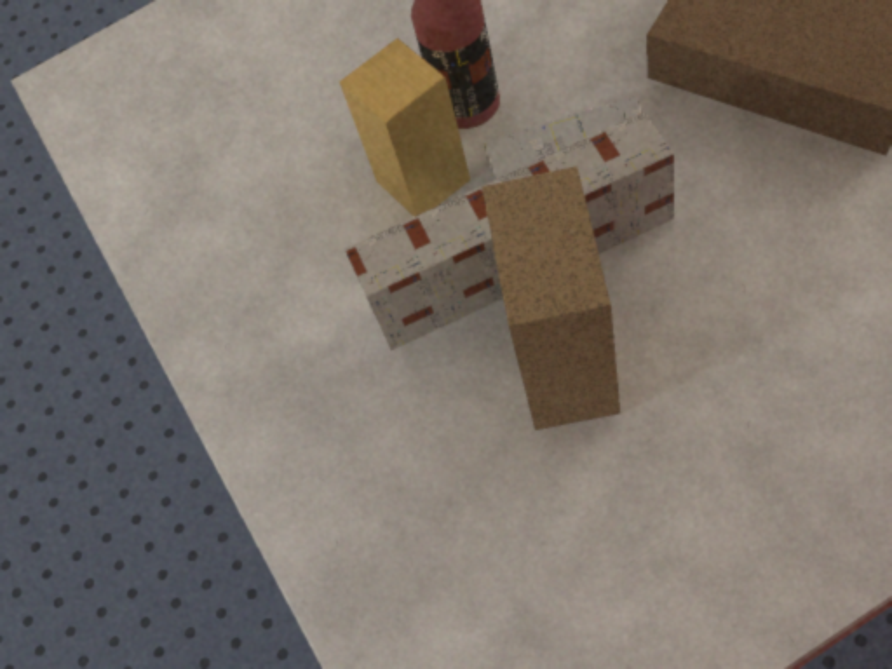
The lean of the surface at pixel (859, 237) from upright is 90°.
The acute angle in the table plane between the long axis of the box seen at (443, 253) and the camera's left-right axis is 23°.
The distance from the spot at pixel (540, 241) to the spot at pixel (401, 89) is 8 inches.
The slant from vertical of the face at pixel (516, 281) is 90°.
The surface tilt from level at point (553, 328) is 90°.
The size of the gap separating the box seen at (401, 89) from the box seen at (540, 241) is 4 inches.
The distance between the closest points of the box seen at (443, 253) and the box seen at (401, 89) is 2 inches.
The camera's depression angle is 61°.
